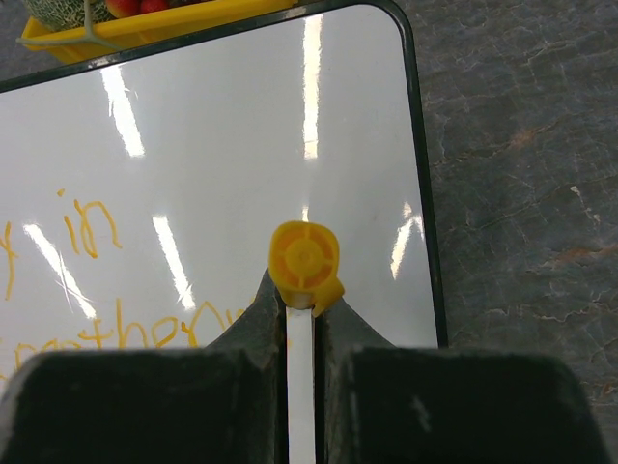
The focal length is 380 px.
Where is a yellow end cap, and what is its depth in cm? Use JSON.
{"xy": [303, 256], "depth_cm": 7.6}
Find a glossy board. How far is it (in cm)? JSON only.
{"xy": [153, 173], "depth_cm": 21.3}
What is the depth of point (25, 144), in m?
0.221
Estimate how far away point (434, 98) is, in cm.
33.7
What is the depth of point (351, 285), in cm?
21.1
